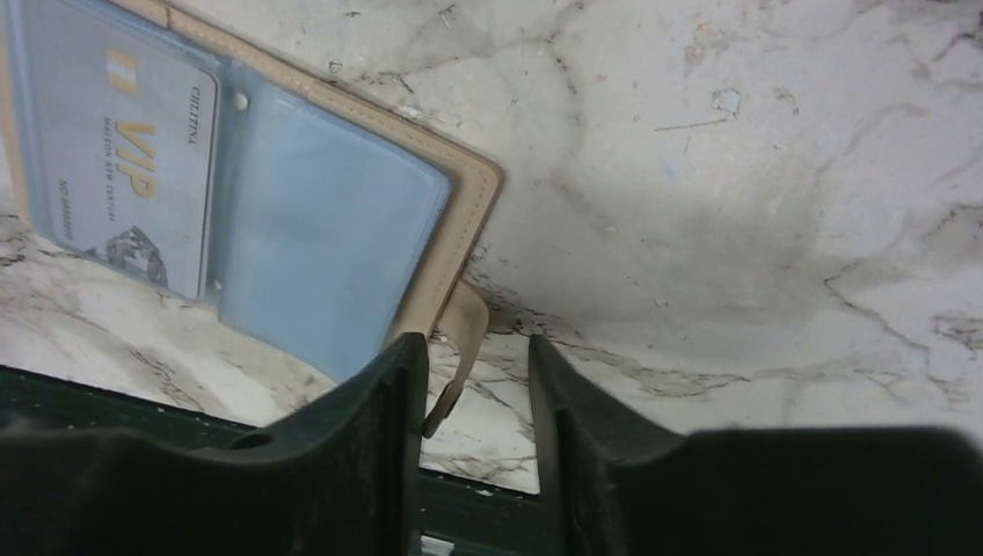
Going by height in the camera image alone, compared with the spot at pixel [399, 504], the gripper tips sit higher.
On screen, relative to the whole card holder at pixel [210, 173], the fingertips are lower.
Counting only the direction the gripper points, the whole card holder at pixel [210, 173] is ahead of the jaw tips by 1.7 inches.
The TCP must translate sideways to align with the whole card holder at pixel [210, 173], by 3.3 inches left.
